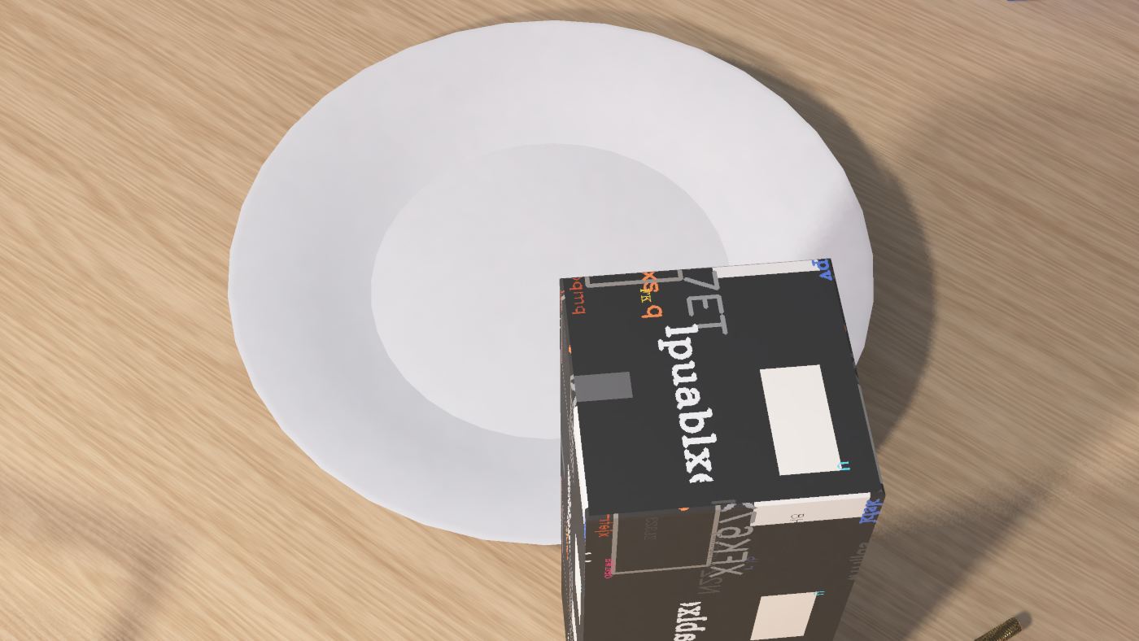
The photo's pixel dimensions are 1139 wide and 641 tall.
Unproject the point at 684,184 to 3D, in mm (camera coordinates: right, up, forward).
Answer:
(50, 59, 670)

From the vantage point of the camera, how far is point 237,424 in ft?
1.998

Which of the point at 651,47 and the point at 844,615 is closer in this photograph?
the point at 844,615

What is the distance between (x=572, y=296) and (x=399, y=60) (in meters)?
0.315

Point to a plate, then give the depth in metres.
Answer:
[476, 234], 0.656 metres

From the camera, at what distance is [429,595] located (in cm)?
56.9

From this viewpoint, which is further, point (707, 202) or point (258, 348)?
point (707, 202)

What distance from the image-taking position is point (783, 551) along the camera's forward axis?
0.388m

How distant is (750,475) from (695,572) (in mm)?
38

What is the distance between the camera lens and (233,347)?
2.063 ft

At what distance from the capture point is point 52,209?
0.668 meters

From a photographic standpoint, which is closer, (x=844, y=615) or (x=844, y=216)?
(x=844, y=615)

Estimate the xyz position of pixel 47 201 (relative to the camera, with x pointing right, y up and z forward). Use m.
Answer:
(-0.225, 0.051, 0.671)

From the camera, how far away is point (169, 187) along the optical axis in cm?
67.5

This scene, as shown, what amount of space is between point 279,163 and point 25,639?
0.709 ft

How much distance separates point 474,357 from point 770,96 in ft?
0.573

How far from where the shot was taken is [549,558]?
1.894ft

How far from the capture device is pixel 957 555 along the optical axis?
57.8 centimetres
